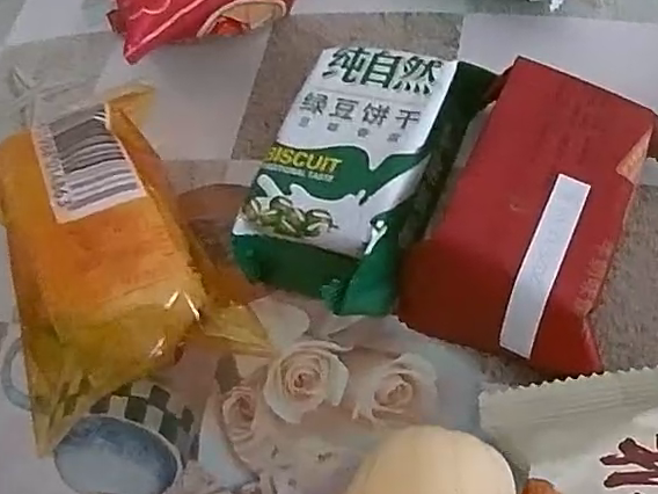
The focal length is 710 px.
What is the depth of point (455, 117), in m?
0.175
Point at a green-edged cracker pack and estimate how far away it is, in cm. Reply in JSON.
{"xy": [348, 187], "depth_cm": 17.3}
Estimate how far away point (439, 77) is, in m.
0.179
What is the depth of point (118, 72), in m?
0.239
